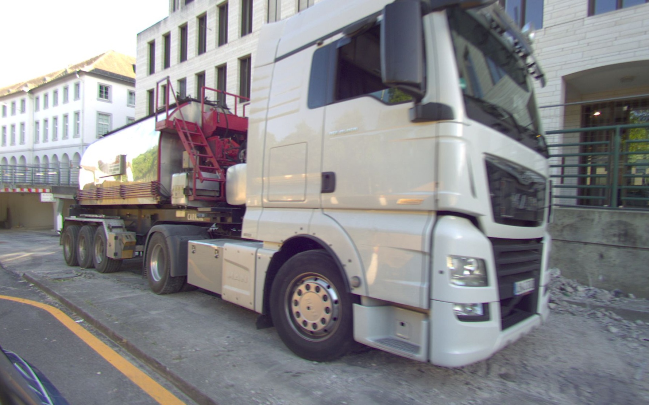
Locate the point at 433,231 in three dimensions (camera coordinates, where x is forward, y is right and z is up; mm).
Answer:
(2489, 749, -190)

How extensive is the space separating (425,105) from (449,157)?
1.28 ft

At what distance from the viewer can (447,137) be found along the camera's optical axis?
246 cm

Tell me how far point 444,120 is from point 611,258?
4.40 metres

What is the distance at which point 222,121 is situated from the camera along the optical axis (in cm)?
638

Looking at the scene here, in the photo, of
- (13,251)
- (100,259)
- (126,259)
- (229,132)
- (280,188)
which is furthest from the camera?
(13,251)

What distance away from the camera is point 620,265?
5.13 meters

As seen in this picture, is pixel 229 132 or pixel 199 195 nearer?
pixel 199 195

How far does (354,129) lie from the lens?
121 inches

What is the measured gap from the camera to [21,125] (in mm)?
47094

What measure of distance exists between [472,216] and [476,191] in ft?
0.81

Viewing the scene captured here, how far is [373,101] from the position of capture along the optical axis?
2.90m

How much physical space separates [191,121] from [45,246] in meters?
14.1

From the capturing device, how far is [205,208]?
19.2ft

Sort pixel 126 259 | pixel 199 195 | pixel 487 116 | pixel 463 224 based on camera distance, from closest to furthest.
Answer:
pixel 463 224 < pixel 487 116 < pixel 199 195 < pixel 126 259

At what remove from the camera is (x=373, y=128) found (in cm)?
285

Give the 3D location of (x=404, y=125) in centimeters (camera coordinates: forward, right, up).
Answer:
(269, 59, 55)

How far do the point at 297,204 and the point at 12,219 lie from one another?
39469mm

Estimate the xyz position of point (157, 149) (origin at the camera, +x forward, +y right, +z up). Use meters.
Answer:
(6.43, -2.95, 0.90)

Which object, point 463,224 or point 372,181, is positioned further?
point 372,181

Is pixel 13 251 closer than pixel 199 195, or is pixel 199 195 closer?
pixel 199 195

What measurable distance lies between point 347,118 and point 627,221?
4.57 m

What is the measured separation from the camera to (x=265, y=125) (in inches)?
154
